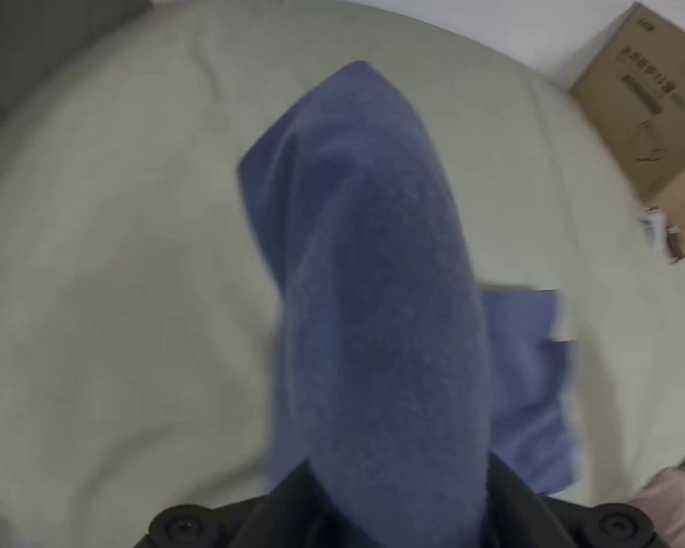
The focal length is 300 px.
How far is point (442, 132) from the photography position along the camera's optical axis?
36.7 cm

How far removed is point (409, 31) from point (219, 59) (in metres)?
0.493

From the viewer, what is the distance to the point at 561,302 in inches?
10.74

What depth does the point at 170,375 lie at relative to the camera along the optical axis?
18.2 cm

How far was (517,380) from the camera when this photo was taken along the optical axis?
21.0 cm

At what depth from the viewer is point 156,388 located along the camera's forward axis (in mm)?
176

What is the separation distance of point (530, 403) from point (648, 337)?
1.069 ft

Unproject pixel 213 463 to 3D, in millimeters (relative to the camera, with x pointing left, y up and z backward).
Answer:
(90, -121, -162)

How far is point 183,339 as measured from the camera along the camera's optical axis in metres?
0.196

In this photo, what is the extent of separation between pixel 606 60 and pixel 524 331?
3.648 ft

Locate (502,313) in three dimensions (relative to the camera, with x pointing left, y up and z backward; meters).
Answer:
(-0.144, -0.035, -0.243)

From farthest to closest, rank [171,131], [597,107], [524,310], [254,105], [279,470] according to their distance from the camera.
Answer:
[597,107] > [254,105] > [171,131] > [524,310] > [279,470]

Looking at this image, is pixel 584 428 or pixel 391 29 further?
pixel 391 29

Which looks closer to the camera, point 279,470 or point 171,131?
point 279,470

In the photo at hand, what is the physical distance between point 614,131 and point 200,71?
1056 millimetres

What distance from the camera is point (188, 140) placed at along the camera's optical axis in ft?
0.929

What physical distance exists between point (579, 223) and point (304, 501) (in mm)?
488

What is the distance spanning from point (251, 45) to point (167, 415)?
538 millimetres

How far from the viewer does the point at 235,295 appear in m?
0.218

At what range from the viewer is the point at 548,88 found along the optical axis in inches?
26.23

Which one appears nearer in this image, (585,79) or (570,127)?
(570,127)

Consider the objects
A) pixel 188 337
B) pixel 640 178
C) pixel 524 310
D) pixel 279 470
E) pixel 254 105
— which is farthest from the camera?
pixel 640 178

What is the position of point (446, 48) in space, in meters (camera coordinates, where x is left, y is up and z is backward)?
(-0.226, 0.565, -0.575)
